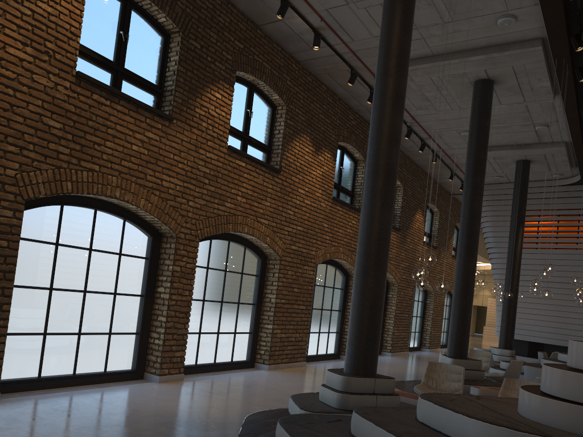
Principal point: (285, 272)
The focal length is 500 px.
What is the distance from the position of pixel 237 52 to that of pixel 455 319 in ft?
20.1

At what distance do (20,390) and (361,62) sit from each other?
8.04 meters

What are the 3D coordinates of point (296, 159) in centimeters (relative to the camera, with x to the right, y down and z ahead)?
(22, -229, 1014)

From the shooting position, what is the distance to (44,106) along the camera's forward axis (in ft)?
18.7

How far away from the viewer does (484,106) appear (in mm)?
9481

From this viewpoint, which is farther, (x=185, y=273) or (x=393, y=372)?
(x=393, y=372)

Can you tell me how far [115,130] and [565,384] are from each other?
229 inches

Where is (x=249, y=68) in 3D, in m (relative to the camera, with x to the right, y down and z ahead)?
(-0.63, -3.54, 8.68)

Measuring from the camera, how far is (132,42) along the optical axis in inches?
275

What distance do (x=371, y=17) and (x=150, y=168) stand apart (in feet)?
14.4

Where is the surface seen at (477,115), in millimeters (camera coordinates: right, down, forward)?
(3633, -2977, 9513)

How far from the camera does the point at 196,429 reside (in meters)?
5.27

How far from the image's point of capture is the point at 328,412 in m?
5.23

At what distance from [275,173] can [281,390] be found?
4099 millimetres

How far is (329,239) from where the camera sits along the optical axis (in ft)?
37.9

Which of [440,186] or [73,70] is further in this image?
[440,186]

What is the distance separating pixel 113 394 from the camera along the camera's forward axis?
6.41m

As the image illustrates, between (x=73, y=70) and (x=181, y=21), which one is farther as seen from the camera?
(x=181, y=21)

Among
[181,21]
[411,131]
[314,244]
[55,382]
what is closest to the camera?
[55,382]

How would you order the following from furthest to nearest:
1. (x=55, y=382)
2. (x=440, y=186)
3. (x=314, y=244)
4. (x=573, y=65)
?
(x=440, y=186), (x=314, y=244), (x=573, y=65), (x=55, y=382)

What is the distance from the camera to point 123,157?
6.64 m

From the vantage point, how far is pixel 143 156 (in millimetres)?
6912

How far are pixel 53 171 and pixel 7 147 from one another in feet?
1.86
